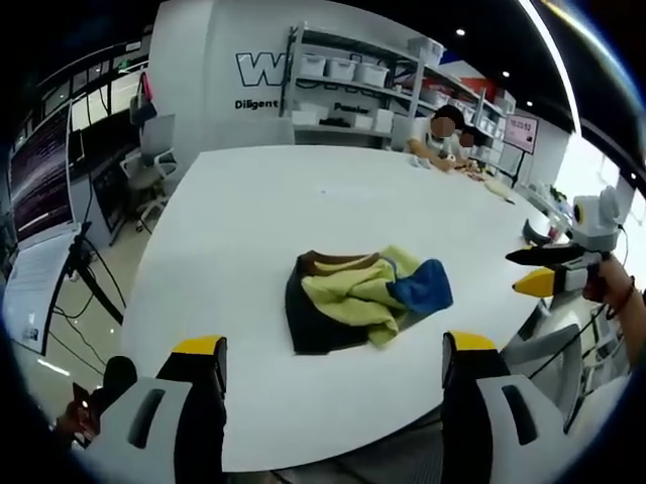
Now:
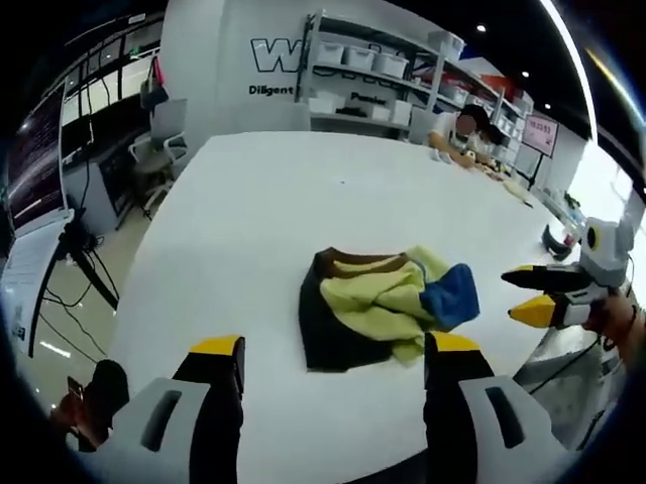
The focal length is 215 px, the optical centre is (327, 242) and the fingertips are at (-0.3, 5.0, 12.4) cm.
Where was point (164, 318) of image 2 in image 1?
[164, 319]
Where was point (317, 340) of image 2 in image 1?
[302, 328]
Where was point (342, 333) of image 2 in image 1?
[323, 321]
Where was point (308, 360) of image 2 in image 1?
[295, 344]
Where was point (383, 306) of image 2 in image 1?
[356, 296]
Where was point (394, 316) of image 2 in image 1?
[367, 304]
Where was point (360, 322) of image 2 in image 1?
[338, 311]
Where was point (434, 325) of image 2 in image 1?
[406, 312]
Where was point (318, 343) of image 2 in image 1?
[303, 330]
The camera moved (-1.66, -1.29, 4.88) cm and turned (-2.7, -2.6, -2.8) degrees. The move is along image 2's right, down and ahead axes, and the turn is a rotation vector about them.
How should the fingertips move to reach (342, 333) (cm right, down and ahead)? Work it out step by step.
Match in image 1: (323, 321)
Lens distortion: too large to triangulate
Depth by eye ≈ 24.0 cm
Right of the camera ≈ 1.8 cm
Down from the camera ≈ 10.9 cm
Offset = (right, down, depth) - fingertips = (1.8, 10.9, 24.0) - (-0.3, 5.0, 12.4) = (2.1, 5.9, 11.6) cm
Would the fingertips close on that exact spot? no
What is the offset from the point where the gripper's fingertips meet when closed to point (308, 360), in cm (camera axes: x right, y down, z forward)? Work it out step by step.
Match in image 1: (295, 344)
Lens distortion: too large to triangulate
Depth by eye ≈ 21.2 cm
Right of the camera ≈ -2.2 cm
Down from the camera ≈ 13.2 cm
Offset = (right, down, depth) - fingertips = (-2.2, 13.2, 21.2) - (-0.3, 5.0, 12.4) = (-1.9, 8.2, 8.8) cm
Would the fingertips close on that exact spot? no
